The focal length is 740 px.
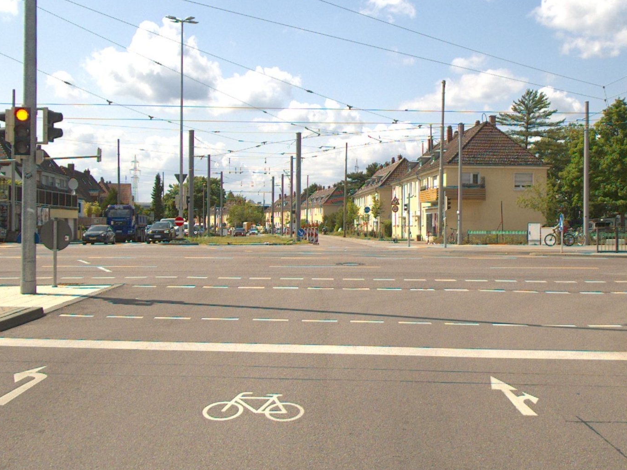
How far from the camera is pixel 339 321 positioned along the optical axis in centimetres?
1082

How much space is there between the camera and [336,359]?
8.11m

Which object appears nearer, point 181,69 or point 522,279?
point 522,279

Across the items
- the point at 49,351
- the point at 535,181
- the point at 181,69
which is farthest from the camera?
the point at 535,181

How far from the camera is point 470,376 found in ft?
24.1

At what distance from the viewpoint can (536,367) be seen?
7.81 meters

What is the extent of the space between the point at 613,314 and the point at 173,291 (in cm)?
801

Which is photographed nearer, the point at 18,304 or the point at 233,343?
the point at 233,343

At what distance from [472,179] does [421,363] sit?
2223 inches

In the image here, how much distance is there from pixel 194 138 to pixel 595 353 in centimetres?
5432

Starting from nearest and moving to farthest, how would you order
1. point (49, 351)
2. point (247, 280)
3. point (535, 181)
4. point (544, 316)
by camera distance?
1. point (49, 351)
2. point (544, 316)
3. point (247, 280)
4. point (535, 181)

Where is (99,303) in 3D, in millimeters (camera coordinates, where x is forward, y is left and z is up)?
(12513, 3497, -1062)

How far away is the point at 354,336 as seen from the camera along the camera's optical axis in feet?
31.2

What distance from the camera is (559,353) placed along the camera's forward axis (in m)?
8.68

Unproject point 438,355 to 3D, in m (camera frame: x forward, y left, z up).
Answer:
(8.38, -1.41, -1.30)

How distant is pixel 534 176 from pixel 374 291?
51.6 metres

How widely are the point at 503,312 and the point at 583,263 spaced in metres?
10.2

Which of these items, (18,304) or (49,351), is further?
(18,304)

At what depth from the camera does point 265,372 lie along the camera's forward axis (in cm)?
739

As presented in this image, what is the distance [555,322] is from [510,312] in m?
1.10

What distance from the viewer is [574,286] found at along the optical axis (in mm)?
15932

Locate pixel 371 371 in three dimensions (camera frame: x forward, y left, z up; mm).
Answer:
(7534, -588, -1309)

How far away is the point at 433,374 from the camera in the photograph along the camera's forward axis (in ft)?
23.5
